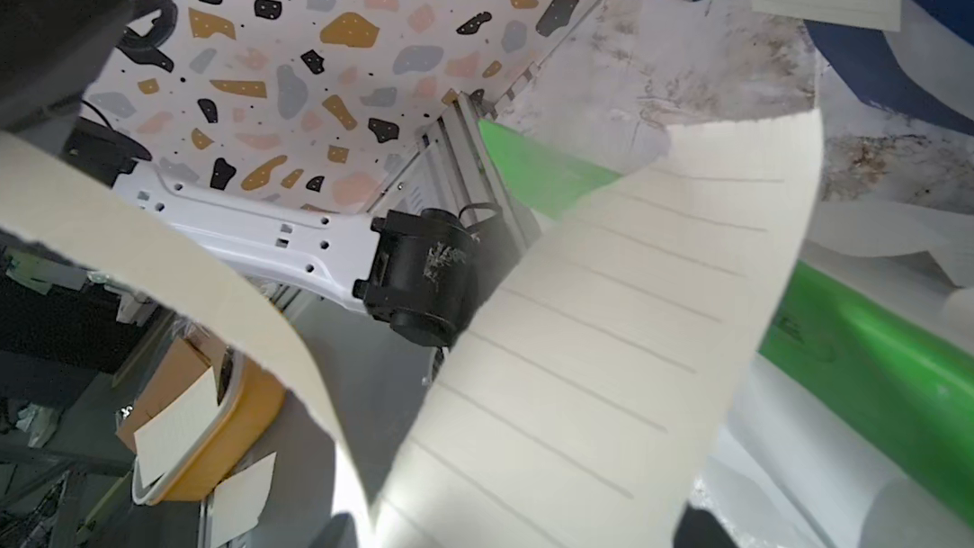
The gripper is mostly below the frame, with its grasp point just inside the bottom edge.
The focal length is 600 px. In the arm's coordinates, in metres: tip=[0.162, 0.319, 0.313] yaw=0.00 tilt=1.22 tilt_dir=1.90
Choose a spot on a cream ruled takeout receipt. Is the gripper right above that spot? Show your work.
Cream ruled takeout receipt: pixel (518, 526)
Spot straight below the gripper: (525, 543)
Offset right in the picture ≈ 0.004 m
Offset up in the picture ≈ 0.002 m
Picture right, in the arm's axes = (cos(yaw), sin(yaw)) = (cos(0.00), sin(0.00)) = (1.000, 0.000)
Picture up, in the arm's axes = (-sin(yaw), cos(yaw)) = (0.000, 1.000)
Move = offset right * picture right + offset up * picture up = 0.004 * (1.000, 0.000) + 0.002 * (0.000, 1.000) = (0.004, 0.002) m
Target = tip + move = (0.162, 0.319) + (0.004, 0.002) = (0.166, 0.321) m
Length of the move = sqrt(0.004^2 + 0.002^2) = 0.004 m
Lined up (within 0.02 m)? 0.004 < 0.02, so yes
